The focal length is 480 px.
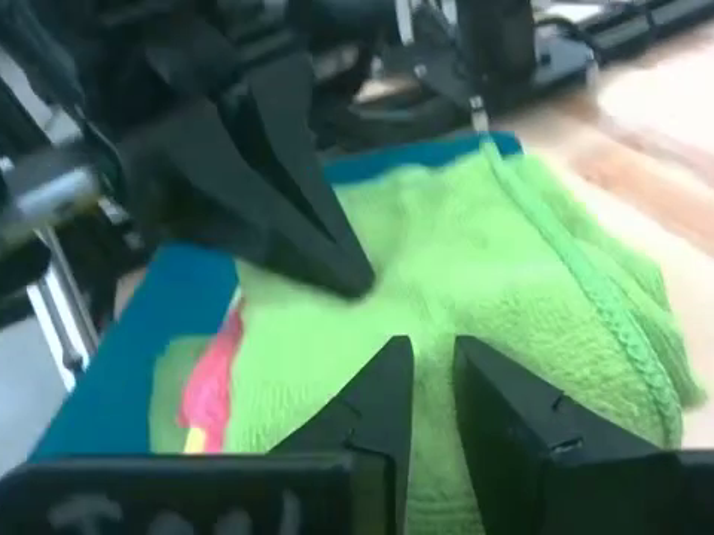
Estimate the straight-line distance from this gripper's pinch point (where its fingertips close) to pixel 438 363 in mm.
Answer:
4

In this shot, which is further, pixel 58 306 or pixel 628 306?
pixel 58 306

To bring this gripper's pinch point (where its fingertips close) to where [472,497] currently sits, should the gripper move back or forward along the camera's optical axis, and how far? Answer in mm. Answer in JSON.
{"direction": "back", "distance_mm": 18}

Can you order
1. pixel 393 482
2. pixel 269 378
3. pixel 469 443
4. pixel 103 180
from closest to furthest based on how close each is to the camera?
pixel 393 482, pixel 469 443, pixel 269 378, pixel 103 180

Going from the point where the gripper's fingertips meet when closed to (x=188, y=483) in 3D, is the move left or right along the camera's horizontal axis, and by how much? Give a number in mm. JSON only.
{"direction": "left", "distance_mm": 30}

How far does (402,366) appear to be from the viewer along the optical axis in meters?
0.09

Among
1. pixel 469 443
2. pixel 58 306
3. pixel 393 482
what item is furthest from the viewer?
pixel 58 306

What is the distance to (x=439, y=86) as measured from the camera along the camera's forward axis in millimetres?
420

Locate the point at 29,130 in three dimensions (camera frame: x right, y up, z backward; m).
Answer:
(-0.200, 0.084, -0.306)

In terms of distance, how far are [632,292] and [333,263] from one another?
0.09 m

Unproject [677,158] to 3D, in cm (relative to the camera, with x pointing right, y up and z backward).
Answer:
(20.5, 7.0, -29.4)

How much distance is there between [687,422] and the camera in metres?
0.18

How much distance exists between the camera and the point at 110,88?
143 mm

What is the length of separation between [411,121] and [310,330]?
299 mm

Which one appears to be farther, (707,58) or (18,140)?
(707,58)

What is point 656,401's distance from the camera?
0.09 meters

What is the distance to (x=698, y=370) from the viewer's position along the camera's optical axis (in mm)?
190

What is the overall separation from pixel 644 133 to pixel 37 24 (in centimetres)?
34.6

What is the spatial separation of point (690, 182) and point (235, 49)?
0.873ft

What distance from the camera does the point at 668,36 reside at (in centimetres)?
41.9

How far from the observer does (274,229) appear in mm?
151

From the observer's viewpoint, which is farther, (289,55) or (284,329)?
(289,55)

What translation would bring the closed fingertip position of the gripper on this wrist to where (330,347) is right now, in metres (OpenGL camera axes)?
(-0.024, -0.003, -0.024)

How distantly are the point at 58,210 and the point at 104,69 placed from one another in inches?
1.70

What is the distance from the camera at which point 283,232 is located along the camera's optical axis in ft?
0.50

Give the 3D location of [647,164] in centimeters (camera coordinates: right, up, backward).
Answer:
(18.8, 6.7, -29.9)

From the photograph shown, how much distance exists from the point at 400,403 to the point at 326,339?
0.07 metres
